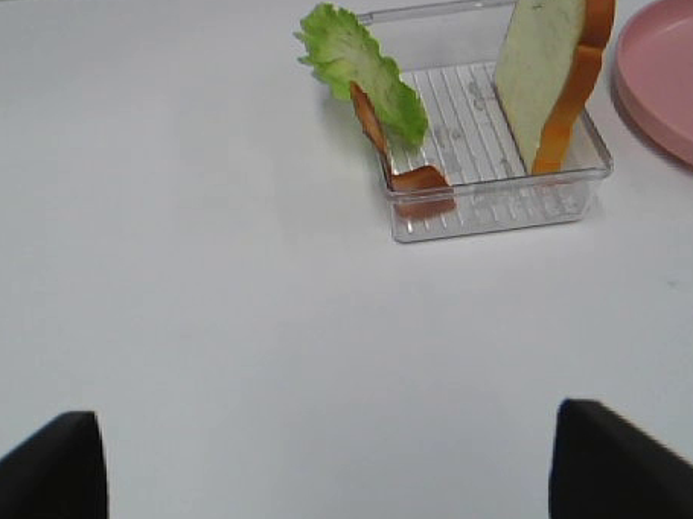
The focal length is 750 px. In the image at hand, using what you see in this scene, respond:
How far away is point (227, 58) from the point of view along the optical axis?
1.978 ft

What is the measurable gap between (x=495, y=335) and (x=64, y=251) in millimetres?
272

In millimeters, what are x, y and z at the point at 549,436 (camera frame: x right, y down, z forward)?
(102, 89, 385)

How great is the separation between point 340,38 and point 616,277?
23.6cm

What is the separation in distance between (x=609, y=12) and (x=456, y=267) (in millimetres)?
164

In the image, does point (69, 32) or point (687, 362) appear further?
point (69, 32)

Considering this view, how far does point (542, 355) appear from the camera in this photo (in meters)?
0.417

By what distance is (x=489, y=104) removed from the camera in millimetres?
556

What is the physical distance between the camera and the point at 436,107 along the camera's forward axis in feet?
1.823

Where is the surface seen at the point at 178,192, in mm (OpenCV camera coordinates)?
(-114, -46, 507)

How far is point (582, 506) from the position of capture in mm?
109

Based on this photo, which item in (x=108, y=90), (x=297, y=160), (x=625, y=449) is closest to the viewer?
(x=625, y=449)

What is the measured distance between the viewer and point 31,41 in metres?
0.627

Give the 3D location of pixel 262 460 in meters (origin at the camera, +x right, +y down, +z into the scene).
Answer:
(-0.043, 0.102, 0.381)

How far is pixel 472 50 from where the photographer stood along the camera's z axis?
582 mm

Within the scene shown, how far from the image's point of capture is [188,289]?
1.487 feet

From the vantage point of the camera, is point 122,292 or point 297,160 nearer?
point 122,292

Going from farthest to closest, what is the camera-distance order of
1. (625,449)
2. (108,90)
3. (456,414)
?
(108,90) > (456,414) > (625,449)

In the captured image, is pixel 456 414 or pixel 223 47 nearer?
pixel 456 414

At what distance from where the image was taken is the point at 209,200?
0.502 meters

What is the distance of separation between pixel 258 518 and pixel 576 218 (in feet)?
0.868

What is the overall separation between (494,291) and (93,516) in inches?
14.04

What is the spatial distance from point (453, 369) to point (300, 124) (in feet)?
0.751
